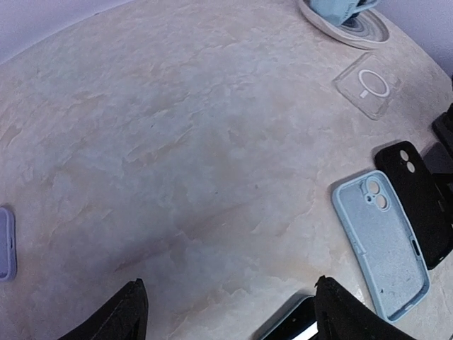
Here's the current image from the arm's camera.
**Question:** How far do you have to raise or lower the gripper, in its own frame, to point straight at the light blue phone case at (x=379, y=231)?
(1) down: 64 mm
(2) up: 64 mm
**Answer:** 1

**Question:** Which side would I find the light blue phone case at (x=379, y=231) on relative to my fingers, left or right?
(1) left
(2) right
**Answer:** 2

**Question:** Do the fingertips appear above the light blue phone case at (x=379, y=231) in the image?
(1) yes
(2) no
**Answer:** 2

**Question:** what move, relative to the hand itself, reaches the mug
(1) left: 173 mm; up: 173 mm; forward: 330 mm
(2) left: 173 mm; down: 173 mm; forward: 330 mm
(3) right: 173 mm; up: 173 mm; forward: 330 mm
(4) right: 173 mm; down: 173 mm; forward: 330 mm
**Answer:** 3

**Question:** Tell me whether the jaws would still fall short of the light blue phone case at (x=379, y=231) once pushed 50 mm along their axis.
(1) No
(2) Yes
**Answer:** 2

